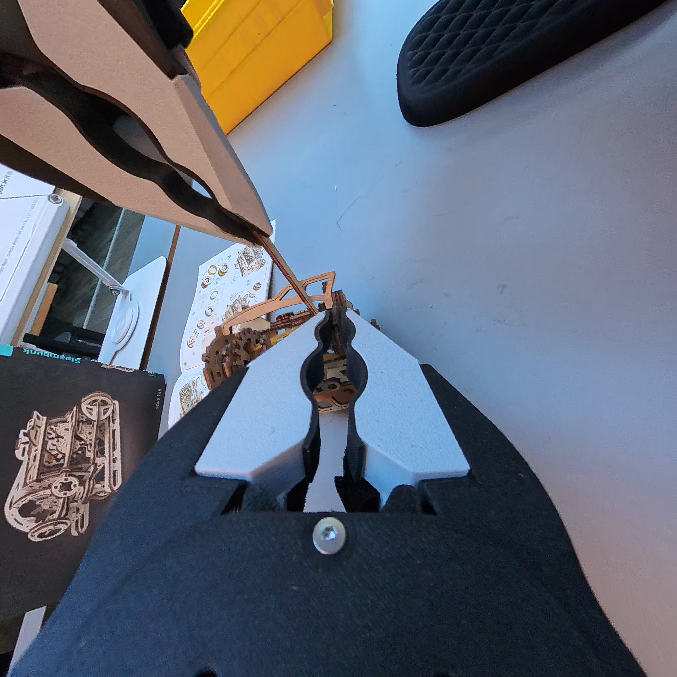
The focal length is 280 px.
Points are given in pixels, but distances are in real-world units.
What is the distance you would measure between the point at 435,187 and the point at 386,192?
0.043m

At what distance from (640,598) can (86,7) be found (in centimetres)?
27.0

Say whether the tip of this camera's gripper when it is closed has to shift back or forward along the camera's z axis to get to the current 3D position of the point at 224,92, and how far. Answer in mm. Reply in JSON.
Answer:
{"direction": "forward", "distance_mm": 259}

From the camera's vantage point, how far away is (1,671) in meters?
1.104

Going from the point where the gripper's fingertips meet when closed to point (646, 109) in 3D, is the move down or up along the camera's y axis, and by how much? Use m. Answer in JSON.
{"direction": "up", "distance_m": 0.107}

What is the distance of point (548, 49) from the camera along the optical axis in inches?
7.06

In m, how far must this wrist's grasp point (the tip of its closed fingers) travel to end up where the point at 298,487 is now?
0.127

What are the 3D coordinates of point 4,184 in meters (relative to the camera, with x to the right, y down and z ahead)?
(-0.382, -0.176, 0.325)

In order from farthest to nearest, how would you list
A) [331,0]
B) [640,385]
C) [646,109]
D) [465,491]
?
[331,0], [646,109], [640,385], [465,491]

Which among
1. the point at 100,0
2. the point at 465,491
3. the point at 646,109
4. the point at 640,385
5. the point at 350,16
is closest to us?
the point at 465,491

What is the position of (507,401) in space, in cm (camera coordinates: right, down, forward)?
(8.7, 3.3, 14.6)

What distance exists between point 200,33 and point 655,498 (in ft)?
1.878

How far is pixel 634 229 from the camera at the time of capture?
0.138 m

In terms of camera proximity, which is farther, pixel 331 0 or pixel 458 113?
pixel 331 0

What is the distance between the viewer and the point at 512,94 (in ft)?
0.647

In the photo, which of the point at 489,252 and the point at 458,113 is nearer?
the point at 489,252

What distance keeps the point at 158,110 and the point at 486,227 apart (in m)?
0.177

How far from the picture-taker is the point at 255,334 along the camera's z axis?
0.168m

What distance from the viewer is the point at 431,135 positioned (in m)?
0.228

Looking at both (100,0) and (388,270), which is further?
(388,270)

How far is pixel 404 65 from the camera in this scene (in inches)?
9.61

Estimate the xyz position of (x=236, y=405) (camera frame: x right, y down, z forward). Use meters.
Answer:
(-0.029, 0.019, 0.081)

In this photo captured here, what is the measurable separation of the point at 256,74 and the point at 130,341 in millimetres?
424

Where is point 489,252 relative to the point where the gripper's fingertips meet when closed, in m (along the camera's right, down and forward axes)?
(0.093, -0.039, 0.022)

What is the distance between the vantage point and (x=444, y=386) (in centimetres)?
8.7

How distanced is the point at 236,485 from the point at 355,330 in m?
0.070

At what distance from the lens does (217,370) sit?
0.155m
